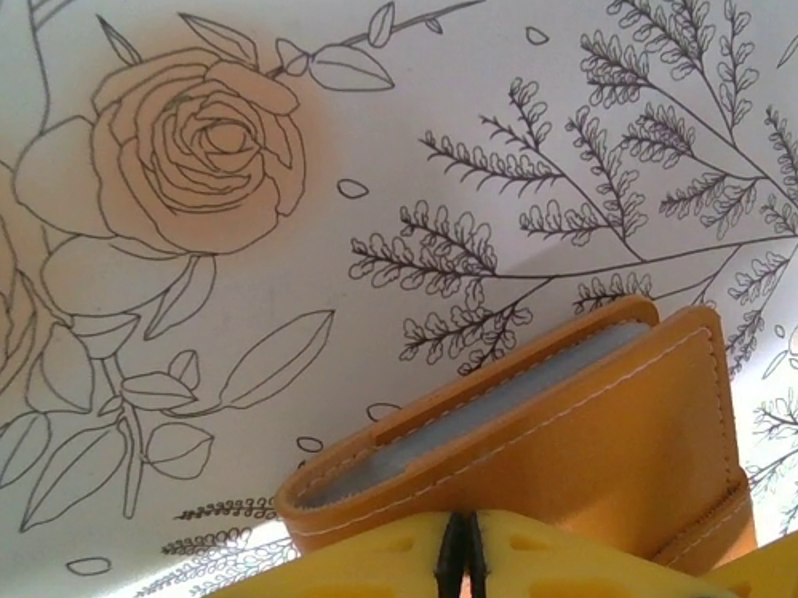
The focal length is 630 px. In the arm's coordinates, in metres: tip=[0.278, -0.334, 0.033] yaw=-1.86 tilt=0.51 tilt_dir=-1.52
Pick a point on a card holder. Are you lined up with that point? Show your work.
Card holder: at (595, 434)
Going straight down, the gripper lands at: (412, 478)
Gap right in the picture ≈ 0.021 m
Gap up in the picture ≈ 0.014 m
Picture right, in the arm's axes = (cos(yaw), sin(yaw)) = (cos(-1.86), sin(-1.86)) = (-0.285, -0.958)
Picture up, in the arm's axes = (-sin(yaw), cos(yaw)) = (0.958, -0.285)
Move = gap right × picture right + gap up × picture up = 0.021 × (-0.285, -0.958) + 0.014 × (0.958, -0.285) = (0.007, -0.024) m
New position = tip + move = (0.278, -0.334) + (0.007, -0.024) = (0.285, -0.358) m
Distance to move = √(0.007² + (-0.024)²) = 0.025 m
Lined up (within 0.02 m)? 0.025 ≥ 0.02, so no
